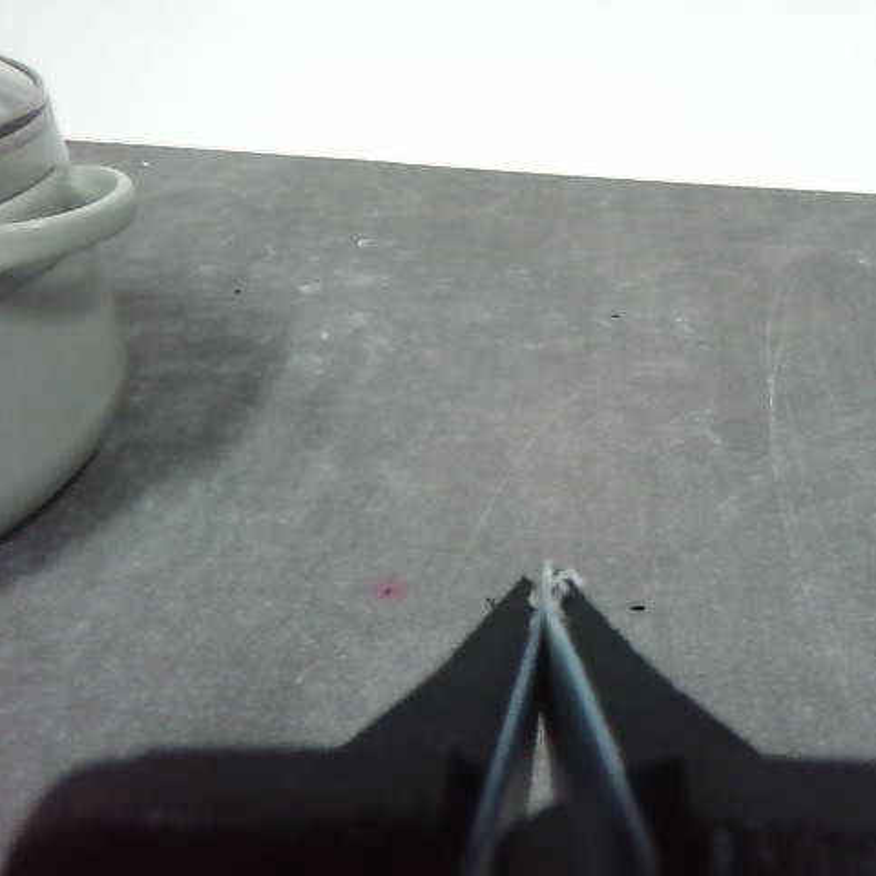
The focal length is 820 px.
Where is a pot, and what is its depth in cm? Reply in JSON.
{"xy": [19, 329], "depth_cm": 26.0}
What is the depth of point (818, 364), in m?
0.457
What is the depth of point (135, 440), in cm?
35.8
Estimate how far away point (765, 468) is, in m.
0.371
